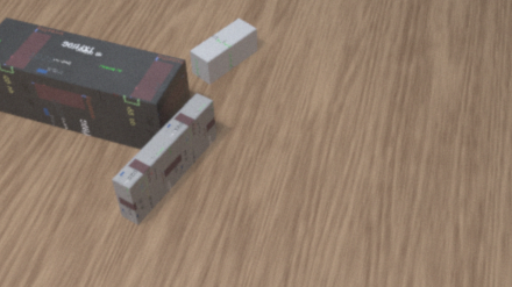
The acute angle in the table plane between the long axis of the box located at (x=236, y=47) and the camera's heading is 45 degrees.
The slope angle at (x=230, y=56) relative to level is 90 degrees.
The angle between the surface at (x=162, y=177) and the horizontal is 90 degrees.
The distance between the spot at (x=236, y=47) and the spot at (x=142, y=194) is 20 cm.
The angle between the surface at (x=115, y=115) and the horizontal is 90 degrees.
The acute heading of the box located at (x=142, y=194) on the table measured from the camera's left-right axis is 57 degrees.
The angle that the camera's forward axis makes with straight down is 41 degrees.
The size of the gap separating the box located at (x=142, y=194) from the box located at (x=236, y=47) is 6 cm.
